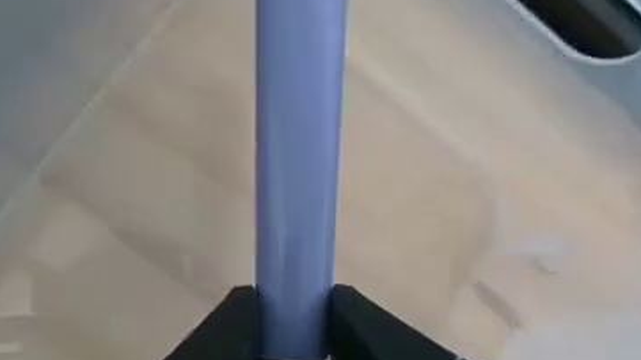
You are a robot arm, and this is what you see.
* **fingertip-to-lavender-handled utensil @ (298, 137) displacement:** Left by 0.2 centimeters, up by 3.2 centimeters, forward by 0.1 centimeters
